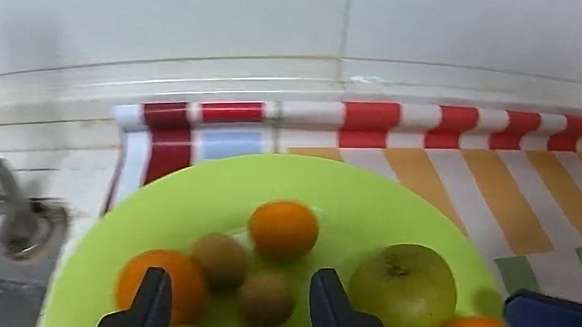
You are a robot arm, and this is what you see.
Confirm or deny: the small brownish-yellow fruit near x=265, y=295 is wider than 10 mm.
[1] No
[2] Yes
[2] Yes

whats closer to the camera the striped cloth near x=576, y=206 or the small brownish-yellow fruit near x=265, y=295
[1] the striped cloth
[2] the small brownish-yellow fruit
[2] the small brownish-yellow fruit

